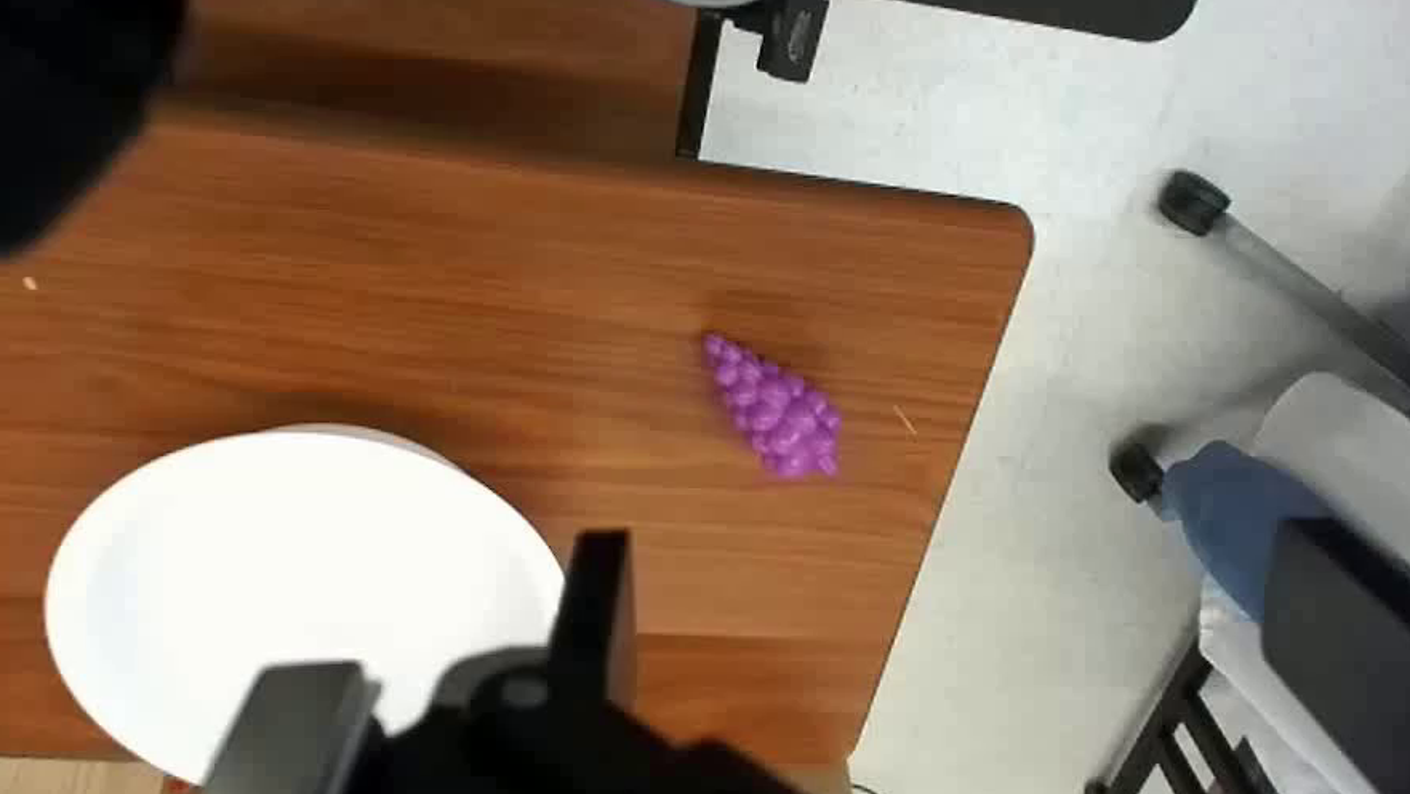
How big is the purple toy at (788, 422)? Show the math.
Physical span ≈ 7.6 cm
Edges: (727, 338), (827, 475)
Span in pixels = √((827 − 727)² + (475 − 338)²) = 170 px
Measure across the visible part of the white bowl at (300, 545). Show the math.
Physical span ≈ 20.1 cm
Edges: (52, 651), (531, 527)
Span in pixels = √((531 − 52)² + (651 − 527)²) = 495 px
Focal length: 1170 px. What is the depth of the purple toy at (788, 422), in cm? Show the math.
Distance = focal length × physical span / span in pixels = 1170 × 7.6 / 170 = 52.3 cm
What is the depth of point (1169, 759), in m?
1.795
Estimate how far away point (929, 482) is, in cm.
57.4
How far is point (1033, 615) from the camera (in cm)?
179.4
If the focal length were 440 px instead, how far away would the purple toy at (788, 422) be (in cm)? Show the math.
Distance = focal length × physical span / span in pixels = 440 × 7.6 / 170 = 19.7 cm
